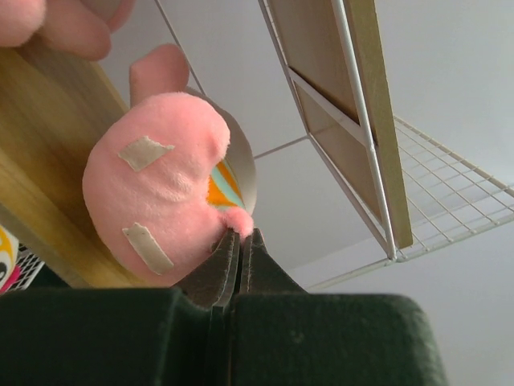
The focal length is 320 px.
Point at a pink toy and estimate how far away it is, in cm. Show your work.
Location: (157, 189)
Edges: (89, 214), (227, 126)
Size in the image = √((227 − 89)² + (214 − 126)²) = 164 px
Physical size ≈ 6.8 cm
Depth = focal length × physical size ÷ size in the image = 320 × 6.8 ÷ 164 = 13.3 cm
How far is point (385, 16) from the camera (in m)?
0.41
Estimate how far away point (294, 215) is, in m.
0.69
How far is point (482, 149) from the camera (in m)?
0.68
